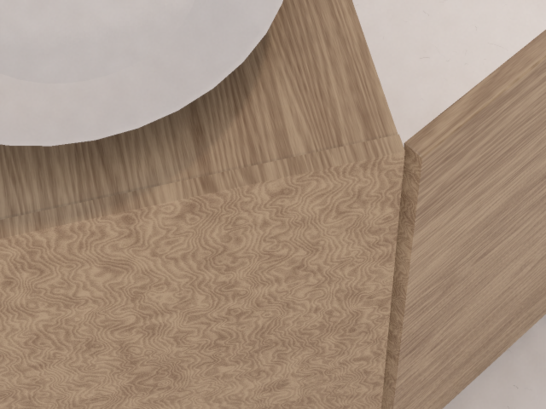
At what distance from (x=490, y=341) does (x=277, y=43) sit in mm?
470

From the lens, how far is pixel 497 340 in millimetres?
1056

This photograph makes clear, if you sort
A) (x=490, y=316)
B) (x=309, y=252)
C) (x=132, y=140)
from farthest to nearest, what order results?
1. (x=490, y=316)
2. (x=309, y=252)
3. (x=132, y=140)

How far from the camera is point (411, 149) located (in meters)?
0.63

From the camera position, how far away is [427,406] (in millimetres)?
1033

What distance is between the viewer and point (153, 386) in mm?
817

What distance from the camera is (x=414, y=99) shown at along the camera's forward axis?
4.180 feet

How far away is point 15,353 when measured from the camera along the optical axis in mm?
725

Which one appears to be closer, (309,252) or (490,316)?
(309,252)

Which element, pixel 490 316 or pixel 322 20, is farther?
pixel 490 316

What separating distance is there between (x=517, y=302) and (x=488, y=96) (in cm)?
40.8

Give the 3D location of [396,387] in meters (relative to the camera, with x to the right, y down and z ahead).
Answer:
(0.098, 0.146, 0.909)

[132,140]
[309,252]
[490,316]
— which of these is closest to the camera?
[132,140]

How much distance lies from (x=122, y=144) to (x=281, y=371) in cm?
27.8

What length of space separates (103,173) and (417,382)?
41.9 centimetres

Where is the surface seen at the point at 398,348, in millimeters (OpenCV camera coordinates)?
(93, 107, 845)

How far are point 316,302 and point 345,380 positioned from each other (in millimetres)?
150

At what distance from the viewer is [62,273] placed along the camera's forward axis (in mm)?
653

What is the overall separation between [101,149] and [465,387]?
574 mm

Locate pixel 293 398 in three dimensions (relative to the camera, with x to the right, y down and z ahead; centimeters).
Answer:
(1.6, 15.2, 89.6)

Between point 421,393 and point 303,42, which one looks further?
point 421,393

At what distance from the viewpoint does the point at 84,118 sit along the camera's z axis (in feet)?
2.05

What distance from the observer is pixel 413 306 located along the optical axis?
2.608 ft
